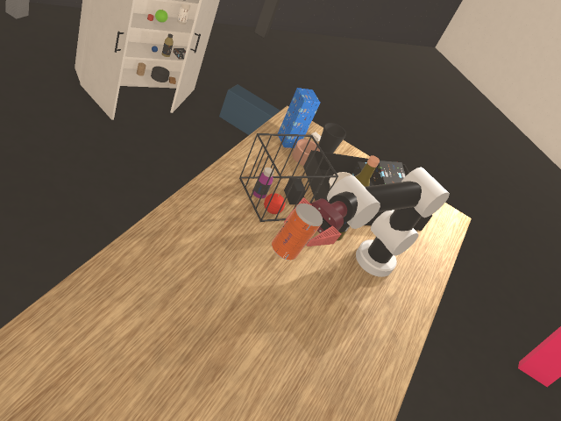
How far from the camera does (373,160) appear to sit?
153.3 centimetres

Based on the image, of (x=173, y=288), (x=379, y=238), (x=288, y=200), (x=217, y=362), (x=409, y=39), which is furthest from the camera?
(x=409, y=39)

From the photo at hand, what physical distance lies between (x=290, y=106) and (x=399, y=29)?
4.047 m

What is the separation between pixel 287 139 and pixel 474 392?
5.457 feet

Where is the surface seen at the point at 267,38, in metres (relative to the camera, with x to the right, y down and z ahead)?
(-0.108, -1.461, 4.718)

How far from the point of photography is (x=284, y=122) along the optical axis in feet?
6.446

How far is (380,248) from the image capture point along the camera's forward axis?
1.622 meters

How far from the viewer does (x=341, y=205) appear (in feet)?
4.421

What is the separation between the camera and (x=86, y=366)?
115.7cm

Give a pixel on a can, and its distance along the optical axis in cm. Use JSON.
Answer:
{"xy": [296, 231], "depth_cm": 118.3}

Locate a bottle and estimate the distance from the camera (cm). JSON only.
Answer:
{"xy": [263, 183], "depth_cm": 168.8}

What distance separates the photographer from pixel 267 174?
65.83 inches

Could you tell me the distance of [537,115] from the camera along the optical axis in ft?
16.459

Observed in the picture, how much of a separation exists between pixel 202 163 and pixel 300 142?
4.599 feet

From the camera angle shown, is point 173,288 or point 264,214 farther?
point 264,214

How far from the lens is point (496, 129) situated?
5.004m

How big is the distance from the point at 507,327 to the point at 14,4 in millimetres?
3618

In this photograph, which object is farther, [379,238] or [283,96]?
[283,96]

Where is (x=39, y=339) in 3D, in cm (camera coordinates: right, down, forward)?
(-50.3, 27.0, 116.3)
